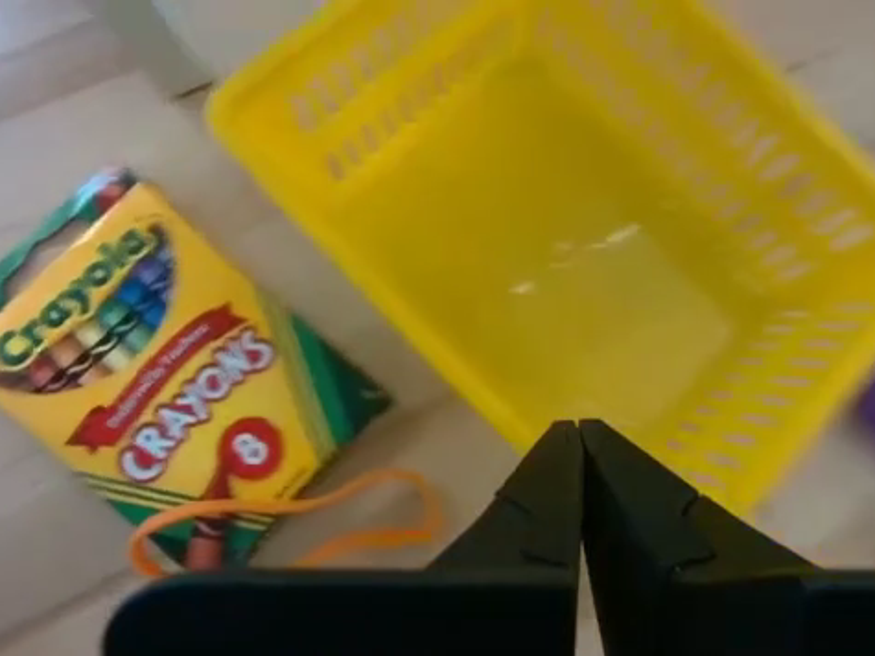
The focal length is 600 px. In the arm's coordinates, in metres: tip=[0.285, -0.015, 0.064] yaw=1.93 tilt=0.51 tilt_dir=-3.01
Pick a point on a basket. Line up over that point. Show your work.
Basket: pixel (575, 258)
Going straight down, the gripper lands at: (526, 435)
Error right in the image ~ 0.016 m
Error up in the image ~ 0.058 m
Image right, in the arm's axes = (cos(yaw), sin(yaw)) = (cos(1.93), sin(1.93)) = (-0.352, 0.936)
Image up, in the arm's axes = (-sin(yaw), cos(yaw)) = (-0.936, -0.352)
Move = error right * image right + error up * image up = 0.016 * (-0.352, 0.936) + 0.058 * (-0.936, -0.352) = (-0.060, -0.005) m
New position = tip + move = (0.285, -0.015) + (-0.060, -0.005) = (0.225, -0.020) m
Length of the move = sqrt((-0.060)**2 + (-0.005)**2) = 0.060 m
Lined up to begin with (within 0.02 m)? 0.060 >= 0.02, so no
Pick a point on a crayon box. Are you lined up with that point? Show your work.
Crayon box: pixel (122, 369)
Going straight down, the gripper lands at: (526, 435)
Error right in the image ~ -0.116 m
Error up in the image ~ 0.019 m
Image right, in the arm's axes = (cos(yaw), sin(yaw)) = (cos(1.93), sin(1.93)) = (-0.352, 0.936)
Image up, in the arm's axes = (-sin(yaw), cos(yaw)) = (-0.936, -0.352)
Move = error right * image right + error up * image up = -0.116 * (-0.352, 0.936) + 0.019 * (-0.936, -0.352) = (0.023, -0.115) m
New position = tip + move = (0.285, -0.015) + (0.023, -0.115) = (0.308, -0.130) m
Length of the move = sqrt(0.023**2 + (-0.115)**2) = 0.117 m
Lined up (within 0.02 m)? 0.117 >= 0.02, so no
